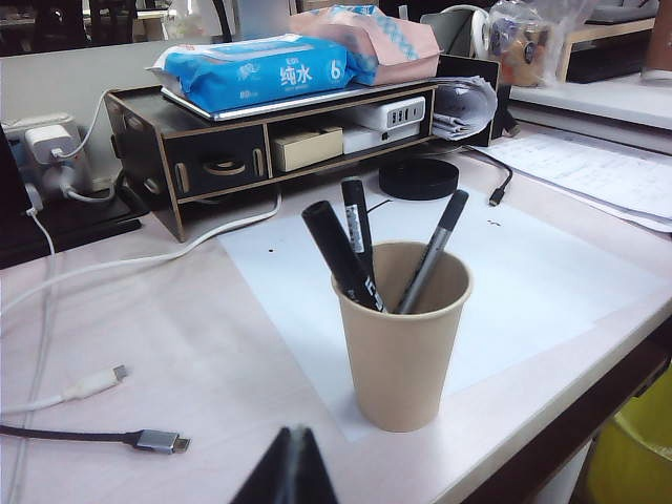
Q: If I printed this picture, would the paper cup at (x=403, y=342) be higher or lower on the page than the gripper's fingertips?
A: higher
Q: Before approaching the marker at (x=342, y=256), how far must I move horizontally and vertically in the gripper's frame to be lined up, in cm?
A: right by 0.7, down by 3.5
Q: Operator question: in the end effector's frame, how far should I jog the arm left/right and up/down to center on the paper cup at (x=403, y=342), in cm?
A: right by 3.7, down by 7.3
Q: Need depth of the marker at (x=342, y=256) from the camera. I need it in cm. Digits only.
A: 23.3
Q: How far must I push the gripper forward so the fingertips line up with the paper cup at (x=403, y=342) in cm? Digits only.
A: 11.9
